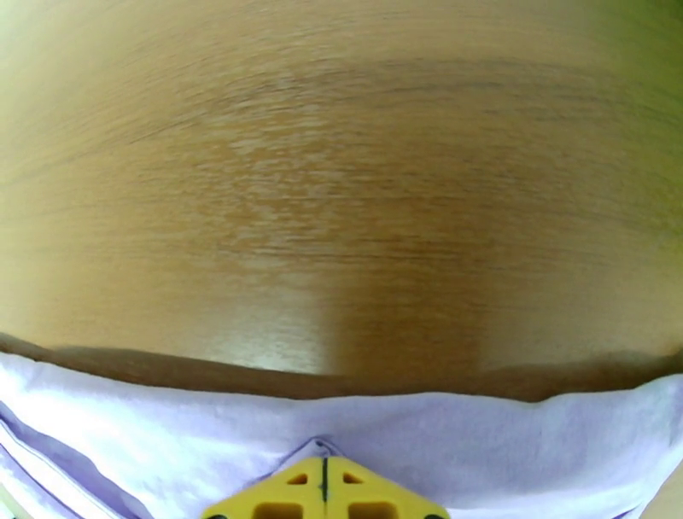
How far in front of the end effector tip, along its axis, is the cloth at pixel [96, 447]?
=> Roughly 11 mm
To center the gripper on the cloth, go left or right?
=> Left
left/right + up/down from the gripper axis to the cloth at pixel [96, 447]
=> 103 mm left, then 29 mm down
